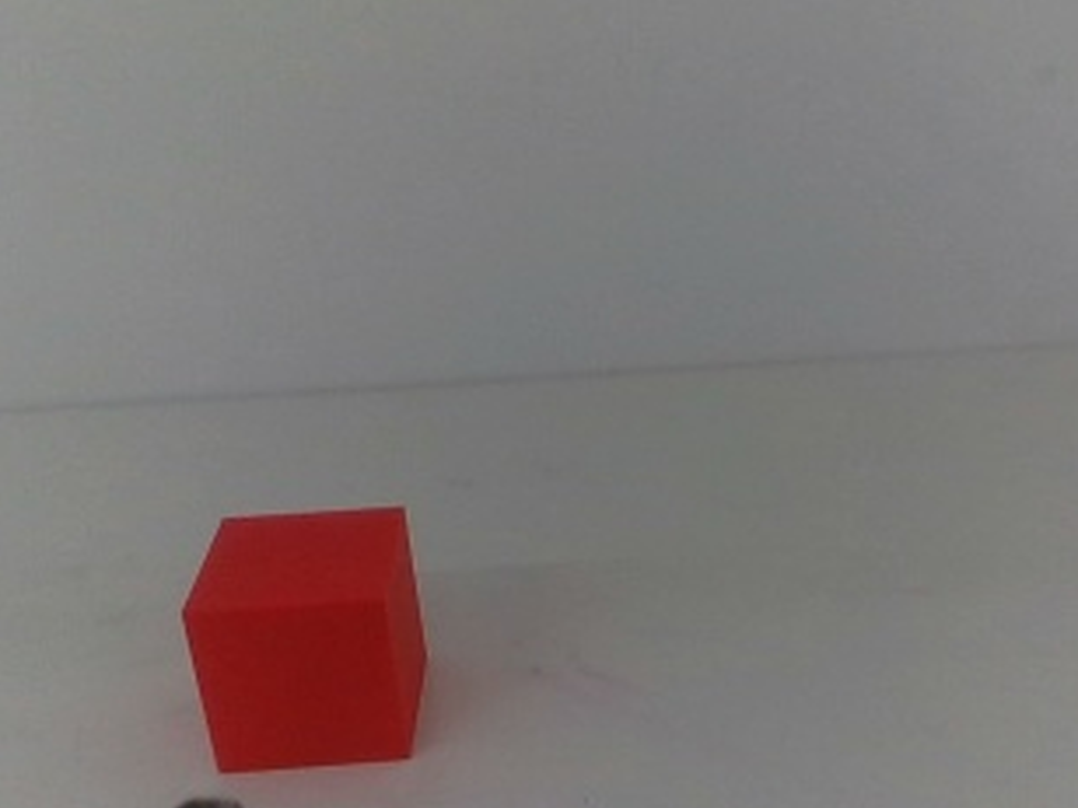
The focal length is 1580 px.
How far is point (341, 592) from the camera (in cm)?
40.4
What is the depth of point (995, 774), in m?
0.416
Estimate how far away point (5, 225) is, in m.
0.610
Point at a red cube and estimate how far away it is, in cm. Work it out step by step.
Location: (306, 645)
Endpoints: (295, 517), (314, 764)
Apparent size = sqrt((314 - 295)^2 + (764 - 517)^2) = 248 px
True size ≈ 6.7 cm
Depth = focal length * true size / apparent size = 1580 * 6.7 / 248 = 42.7 cm
